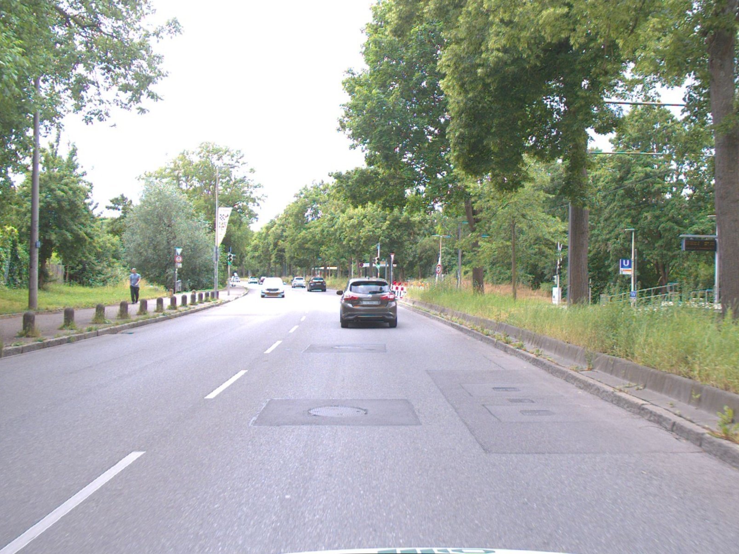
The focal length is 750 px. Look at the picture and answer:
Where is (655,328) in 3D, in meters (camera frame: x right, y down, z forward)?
(3.90, 0.67, 10.03)

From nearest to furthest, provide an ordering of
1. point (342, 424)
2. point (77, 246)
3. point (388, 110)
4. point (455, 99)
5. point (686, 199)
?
point (342, 424)
point (455, 99)
point (388, 110)
point (77, 246)
point (686, 199)

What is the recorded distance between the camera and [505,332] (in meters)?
16.9

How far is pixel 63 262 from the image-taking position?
1936 inches

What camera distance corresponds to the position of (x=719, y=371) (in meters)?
8.07

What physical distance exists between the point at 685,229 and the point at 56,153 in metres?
41.0

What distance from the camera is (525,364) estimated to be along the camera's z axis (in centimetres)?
1343

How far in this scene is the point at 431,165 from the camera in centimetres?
3135

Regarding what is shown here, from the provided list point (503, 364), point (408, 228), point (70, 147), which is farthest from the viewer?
point (408, 228)

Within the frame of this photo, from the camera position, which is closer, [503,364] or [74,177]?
[503,364]

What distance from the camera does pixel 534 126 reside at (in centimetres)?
2100

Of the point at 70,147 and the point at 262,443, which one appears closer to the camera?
the point at 262,443

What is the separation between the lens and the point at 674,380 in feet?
28.3

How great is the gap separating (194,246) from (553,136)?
185 feet

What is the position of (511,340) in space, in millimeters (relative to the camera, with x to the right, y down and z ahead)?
(3123, 1336, 16219)

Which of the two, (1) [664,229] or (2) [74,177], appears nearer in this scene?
(2) [74,177]

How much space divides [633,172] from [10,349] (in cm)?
4797

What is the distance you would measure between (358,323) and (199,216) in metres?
56.0

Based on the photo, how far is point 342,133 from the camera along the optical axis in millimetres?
33711

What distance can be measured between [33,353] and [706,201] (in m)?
51.5

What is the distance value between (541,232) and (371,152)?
842cm

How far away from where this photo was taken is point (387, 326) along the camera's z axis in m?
24.3

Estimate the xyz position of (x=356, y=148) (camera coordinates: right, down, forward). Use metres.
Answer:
(-0.61, -5.88, 35.93)
